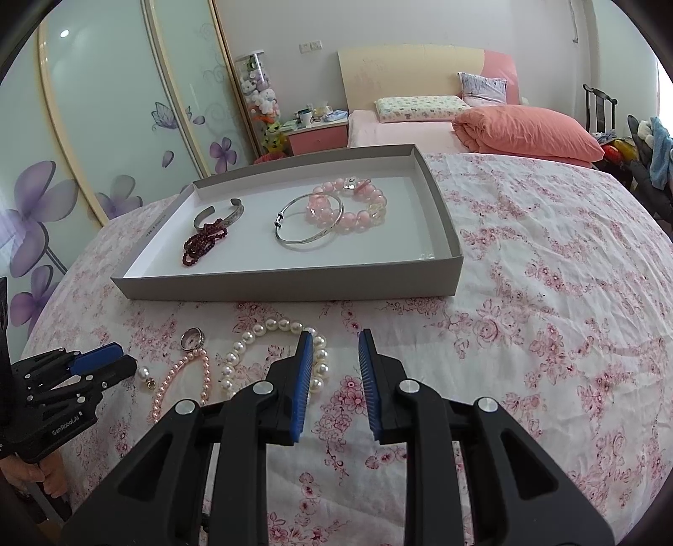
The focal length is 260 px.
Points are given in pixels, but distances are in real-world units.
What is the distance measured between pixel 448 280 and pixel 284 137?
80.30 inches

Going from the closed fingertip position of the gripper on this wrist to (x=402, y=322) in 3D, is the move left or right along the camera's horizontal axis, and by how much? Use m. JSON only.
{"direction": "right", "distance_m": 0.040}

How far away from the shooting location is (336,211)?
9.32 inches

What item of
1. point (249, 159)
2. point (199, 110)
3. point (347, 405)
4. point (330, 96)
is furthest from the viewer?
point (249, 159)

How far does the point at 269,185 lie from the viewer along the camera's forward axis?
0.323m

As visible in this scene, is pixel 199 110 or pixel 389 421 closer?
pixel 389 421

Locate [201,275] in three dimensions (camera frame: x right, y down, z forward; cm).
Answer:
(-9.7, 0.2, 16.9)

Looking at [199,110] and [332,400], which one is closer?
[332,400]

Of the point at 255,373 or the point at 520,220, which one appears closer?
the point at 255,373

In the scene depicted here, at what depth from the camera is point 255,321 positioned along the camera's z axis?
17.7cm

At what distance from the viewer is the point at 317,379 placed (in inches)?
5.47

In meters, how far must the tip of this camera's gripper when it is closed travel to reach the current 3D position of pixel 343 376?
0.024

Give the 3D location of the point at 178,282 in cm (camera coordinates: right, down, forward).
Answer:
(-12.5, 0.8, 18.0)

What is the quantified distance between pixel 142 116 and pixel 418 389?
1.533 meters

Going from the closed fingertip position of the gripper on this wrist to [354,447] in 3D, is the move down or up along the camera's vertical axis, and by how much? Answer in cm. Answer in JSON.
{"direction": "down", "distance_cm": 5.1}

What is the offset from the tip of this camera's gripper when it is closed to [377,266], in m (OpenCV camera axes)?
(0.022, -0.040, 0.014)

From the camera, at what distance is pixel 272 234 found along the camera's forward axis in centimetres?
24.6

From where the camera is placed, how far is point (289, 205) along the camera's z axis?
0.266 m

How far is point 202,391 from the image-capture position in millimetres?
140

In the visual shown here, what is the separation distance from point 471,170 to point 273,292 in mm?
281

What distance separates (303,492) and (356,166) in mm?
320

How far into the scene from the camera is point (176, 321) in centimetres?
18.9

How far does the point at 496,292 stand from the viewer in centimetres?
15.4

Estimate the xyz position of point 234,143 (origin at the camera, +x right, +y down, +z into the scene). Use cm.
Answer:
(-79.9, -101.6, 174.5)

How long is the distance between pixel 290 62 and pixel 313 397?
7.498 feet

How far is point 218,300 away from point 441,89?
2186 mm

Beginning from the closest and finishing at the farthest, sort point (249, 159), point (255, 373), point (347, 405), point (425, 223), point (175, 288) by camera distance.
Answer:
point (347, 405)
point (255, 373)
point (175, 288)
point (425, 223)
point (249, 159)
